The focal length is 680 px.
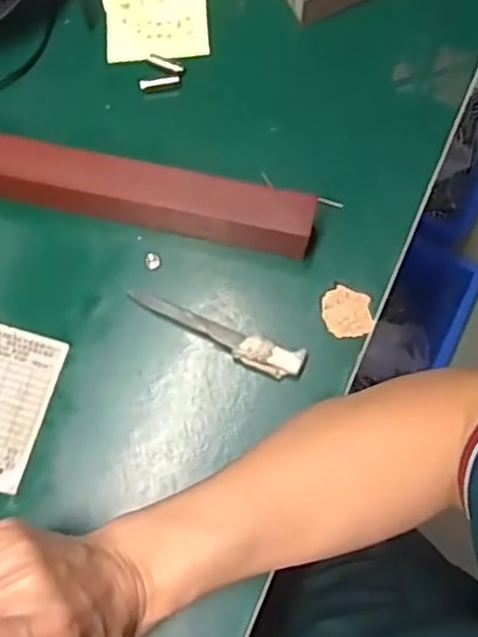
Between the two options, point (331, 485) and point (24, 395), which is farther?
point (24, 395)

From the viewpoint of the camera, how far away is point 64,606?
9.83 inches

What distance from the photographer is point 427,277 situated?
1154mm

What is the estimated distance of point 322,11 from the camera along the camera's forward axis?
440 mm

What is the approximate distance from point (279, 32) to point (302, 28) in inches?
0.63

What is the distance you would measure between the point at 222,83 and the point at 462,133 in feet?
3.238

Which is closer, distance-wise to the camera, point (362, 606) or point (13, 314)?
point (13, 314)

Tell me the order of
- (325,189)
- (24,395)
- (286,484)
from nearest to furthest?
(286,484), (24,395), (325,189)

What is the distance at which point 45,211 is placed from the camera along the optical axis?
1.357 feet

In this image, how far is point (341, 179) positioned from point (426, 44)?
11.3cm

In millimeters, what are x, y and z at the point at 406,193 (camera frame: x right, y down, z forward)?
(103, -77, 422)

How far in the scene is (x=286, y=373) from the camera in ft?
1.250

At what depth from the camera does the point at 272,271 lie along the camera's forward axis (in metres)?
0.404

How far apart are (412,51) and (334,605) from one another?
0.376 metres

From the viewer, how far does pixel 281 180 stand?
0.423 meters

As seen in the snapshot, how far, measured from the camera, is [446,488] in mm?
336

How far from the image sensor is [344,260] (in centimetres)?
40.9

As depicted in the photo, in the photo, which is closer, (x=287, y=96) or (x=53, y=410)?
(x=53, y=410)

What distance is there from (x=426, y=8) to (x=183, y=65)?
16.7 centimetres

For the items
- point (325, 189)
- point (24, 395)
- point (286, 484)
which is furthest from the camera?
point (325, 189)

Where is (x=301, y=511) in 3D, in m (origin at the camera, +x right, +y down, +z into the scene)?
(0.030, 0.092, 0.324)

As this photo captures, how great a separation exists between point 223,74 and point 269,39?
3.9 centimetres

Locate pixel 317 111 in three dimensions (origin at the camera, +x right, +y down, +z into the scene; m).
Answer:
(0.050, -0.133, 0.437)
